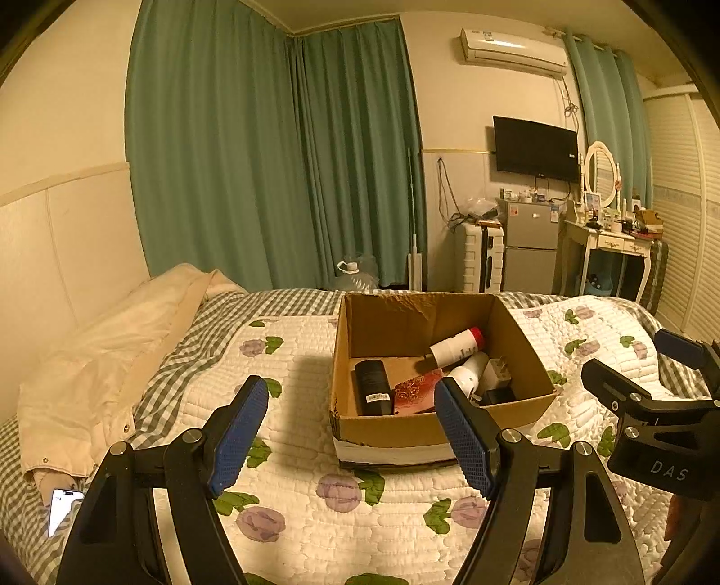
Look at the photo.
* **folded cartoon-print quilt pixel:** Folded cartoon-print quilt not found.
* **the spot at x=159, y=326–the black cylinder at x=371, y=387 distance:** 18.8 inches.
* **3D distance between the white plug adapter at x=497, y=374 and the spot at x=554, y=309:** 10.8 inches.
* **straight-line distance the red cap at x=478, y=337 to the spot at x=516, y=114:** 83.7 inches.
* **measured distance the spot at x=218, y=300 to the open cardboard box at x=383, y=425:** 22.6 inches.
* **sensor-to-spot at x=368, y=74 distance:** 63.8 inches.
